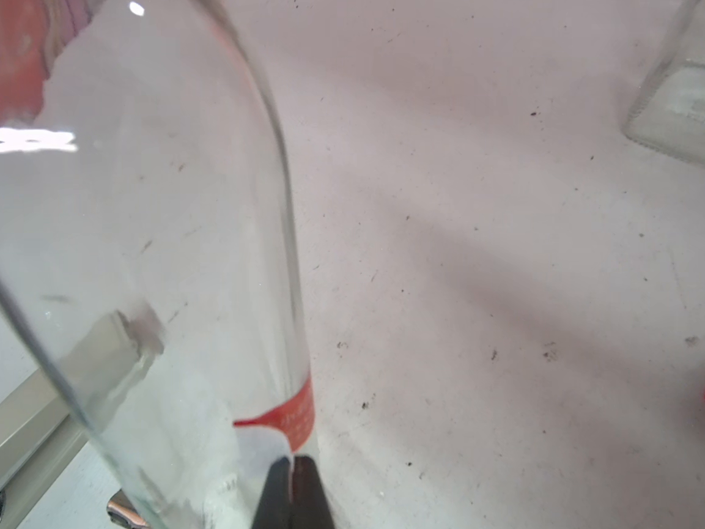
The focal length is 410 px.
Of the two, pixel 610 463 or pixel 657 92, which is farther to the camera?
pixel 657 92

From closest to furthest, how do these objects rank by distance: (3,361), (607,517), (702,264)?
(607,517)
(702,264)
(3,361)

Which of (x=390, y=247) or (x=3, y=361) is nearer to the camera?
(x=390, y=247)

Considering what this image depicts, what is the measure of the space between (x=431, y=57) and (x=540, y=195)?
0.381 feet

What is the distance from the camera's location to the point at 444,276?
0.753 feet

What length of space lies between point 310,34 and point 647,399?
29.7cm

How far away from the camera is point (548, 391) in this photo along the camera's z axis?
202 mm

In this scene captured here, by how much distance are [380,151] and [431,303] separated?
0.10 meters

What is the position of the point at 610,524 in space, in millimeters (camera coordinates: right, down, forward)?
(100, 95, 183)

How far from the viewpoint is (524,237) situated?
0.23 metres

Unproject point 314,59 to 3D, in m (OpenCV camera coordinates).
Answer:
(-0.031, -0.145, 0.305)

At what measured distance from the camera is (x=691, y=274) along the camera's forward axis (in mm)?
207

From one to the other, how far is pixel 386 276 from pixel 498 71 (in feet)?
0.46

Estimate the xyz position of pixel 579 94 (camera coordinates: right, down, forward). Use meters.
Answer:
(0.125, -0.090, 0.248)

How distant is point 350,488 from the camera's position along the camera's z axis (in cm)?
20.4

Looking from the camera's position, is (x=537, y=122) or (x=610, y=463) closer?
(x=610, y=463)

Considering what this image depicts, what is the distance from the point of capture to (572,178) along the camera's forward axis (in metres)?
0.23

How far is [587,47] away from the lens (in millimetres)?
257

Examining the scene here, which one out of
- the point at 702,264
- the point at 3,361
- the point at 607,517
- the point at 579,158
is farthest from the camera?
the point at 3,361

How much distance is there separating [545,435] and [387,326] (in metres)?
0.08

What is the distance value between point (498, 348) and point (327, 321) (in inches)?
3.44

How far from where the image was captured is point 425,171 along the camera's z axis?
25.3 centimetres

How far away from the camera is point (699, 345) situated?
198 millimetres
